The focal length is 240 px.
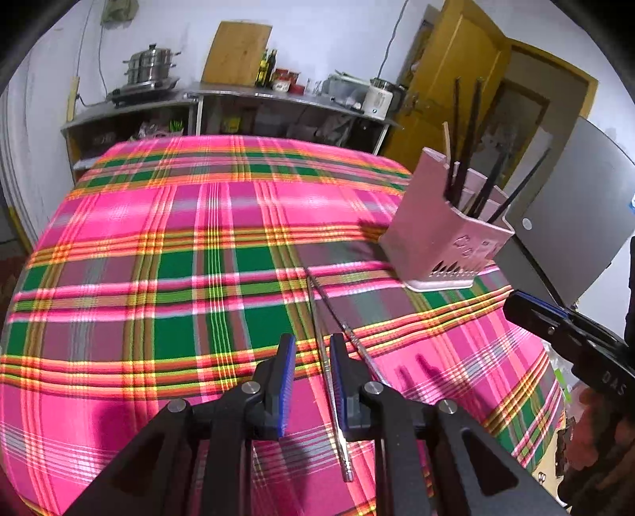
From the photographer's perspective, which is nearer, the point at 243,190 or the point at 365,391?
the point at 365,391

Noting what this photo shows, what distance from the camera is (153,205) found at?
250mm

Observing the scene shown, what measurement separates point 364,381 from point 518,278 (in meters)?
1.243

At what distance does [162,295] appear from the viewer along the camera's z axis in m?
0.183

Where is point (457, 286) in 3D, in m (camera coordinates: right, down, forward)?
(0.198, 0.012, 0.300)

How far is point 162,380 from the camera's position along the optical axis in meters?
0.141

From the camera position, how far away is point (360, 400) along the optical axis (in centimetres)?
7.5

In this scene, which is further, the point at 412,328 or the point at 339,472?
the point at 412,328

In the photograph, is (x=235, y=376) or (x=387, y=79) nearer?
(x=235, y=376)

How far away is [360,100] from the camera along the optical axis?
3.843 feet

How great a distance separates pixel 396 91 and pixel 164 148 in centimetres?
125.3

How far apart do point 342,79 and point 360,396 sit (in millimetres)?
1553

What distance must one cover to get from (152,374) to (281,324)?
11.4cm

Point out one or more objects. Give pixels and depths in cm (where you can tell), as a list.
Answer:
- cutting board (236, 54)
- kettle (381, 99): 101.7 cm
- steamer pot (149, 68)
- plaid tablecloth (179, 258): 21.2 cm
- pink utensil holder (445, 234): 21.9 cm
- grey fridge (572, 222)

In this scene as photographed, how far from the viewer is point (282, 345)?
0.354 feet

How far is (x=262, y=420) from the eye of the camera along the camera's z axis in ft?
0.222

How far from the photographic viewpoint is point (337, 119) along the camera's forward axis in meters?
1.338

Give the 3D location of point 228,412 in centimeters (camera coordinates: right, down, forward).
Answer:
(-2.7, 4.2, 6.4)
